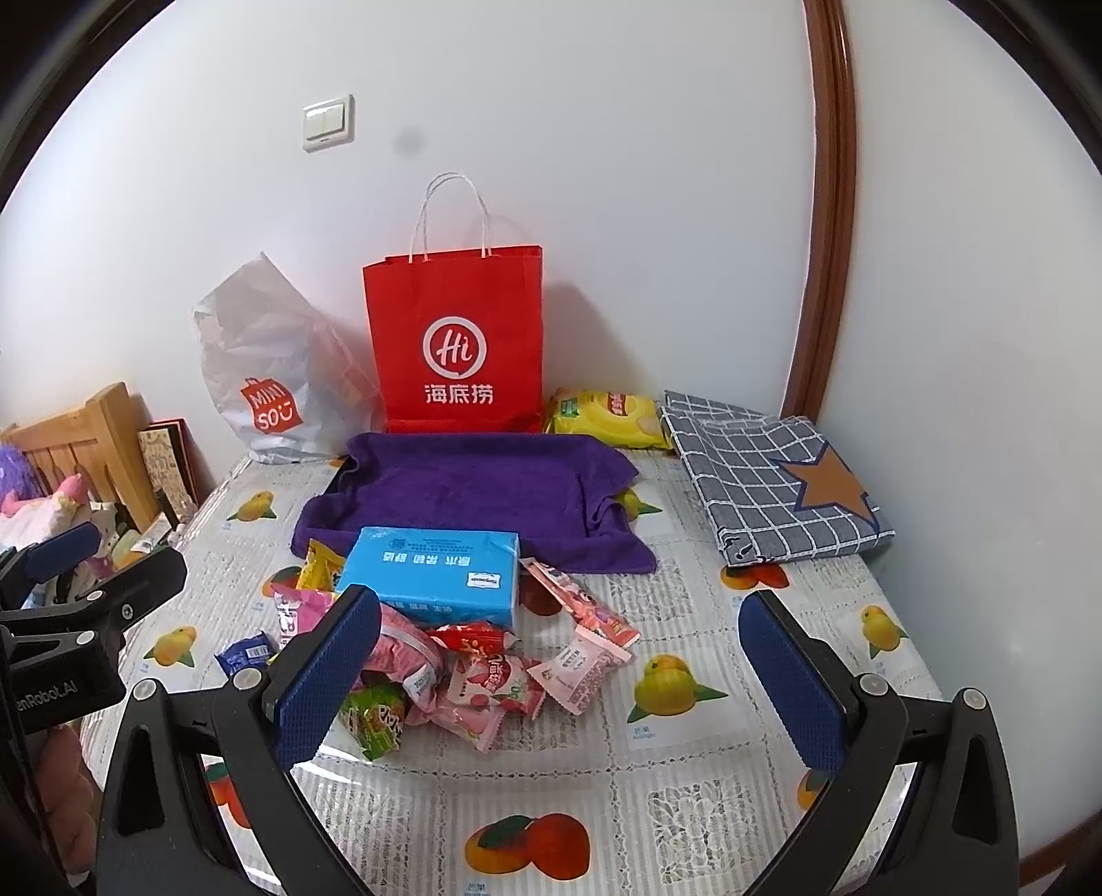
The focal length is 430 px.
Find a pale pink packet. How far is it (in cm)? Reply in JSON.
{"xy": [591, 614], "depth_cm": 35.2}
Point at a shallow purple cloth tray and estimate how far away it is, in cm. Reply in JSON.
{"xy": [549, 489], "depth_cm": 51.8}
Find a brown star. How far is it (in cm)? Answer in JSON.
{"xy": [828, 483], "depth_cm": 50.3}
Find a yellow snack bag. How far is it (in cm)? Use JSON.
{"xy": [625, 421], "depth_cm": 60.4}
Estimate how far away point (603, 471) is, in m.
0.51
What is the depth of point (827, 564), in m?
0.42
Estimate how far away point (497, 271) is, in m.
0.46
